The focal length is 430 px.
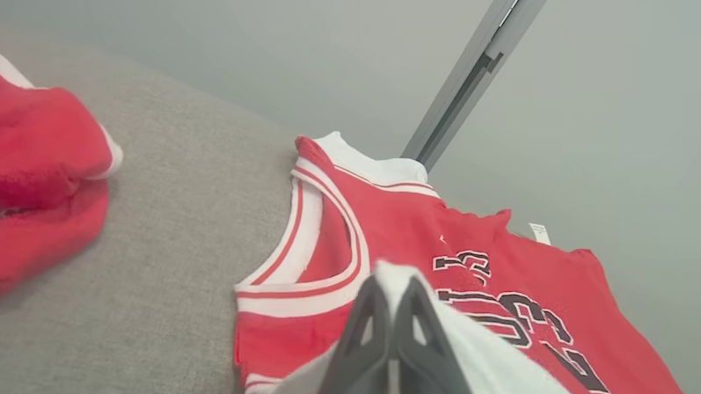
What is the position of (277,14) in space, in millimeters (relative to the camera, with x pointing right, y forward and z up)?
(-106, 666, 267)

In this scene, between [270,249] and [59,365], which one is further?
[270,249]

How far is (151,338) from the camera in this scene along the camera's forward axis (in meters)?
0.196

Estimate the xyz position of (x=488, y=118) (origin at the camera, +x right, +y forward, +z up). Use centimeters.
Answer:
(24.0, 74.8, 13.8)

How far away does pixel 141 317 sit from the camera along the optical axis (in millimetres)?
202

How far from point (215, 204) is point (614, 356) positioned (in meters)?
0.343

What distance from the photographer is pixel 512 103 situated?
2.404 ft

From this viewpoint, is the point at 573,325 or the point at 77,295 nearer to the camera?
the point at 77,295

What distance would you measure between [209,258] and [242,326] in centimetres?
4.8

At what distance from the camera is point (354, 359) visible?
3.01 inches

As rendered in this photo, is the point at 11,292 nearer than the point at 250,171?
Yes

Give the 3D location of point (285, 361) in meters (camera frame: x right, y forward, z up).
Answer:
(-0.031, 0.206, -0.078)

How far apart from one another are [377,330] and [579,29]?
74.2 centimetres

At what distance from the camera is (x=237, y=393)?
0.192 meters

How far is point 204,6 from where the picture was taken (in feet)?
2.172

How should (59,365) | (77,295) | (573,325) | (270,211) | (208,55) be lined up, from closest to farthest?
(59,365) → (77,295) → (270,211) → (573,325) → (208,55)

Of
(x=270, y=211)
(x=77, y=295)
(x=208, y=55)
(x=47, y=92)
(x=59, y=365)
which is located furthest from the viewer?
(x=208, y=55)

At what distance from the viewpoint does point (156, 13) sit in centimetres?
66.9

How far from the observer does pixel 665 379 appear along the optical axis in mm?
346

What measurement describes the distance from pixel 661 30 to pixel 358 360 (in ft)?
2.692

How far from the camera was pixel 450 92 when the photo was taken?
0.726 metres

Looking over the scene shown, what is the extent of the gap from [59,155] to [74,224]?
0.105 feet

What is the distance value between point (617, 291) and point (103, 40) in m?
0.799
